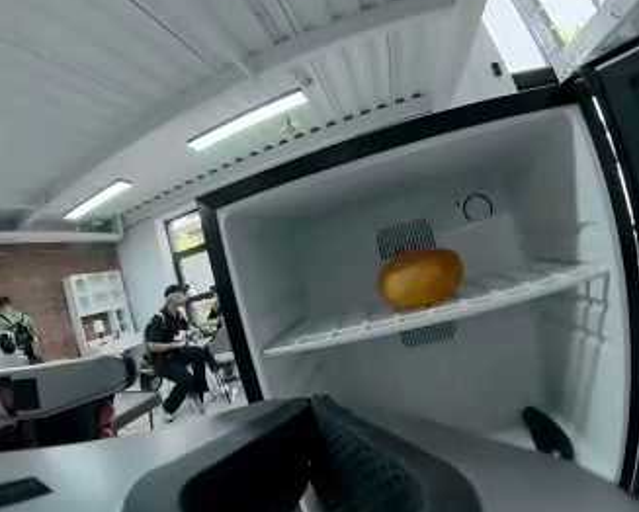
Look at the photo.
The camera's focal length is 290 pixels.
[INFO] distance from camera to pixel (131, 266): 14ft.
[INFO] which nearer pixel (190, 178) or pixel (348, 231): Pixel (348, 231).
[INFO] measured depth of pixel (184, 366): 9ft.
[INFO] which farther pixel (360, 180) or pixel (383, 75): Pixel (383, 75).
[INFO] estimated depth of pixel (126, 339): 14ft.
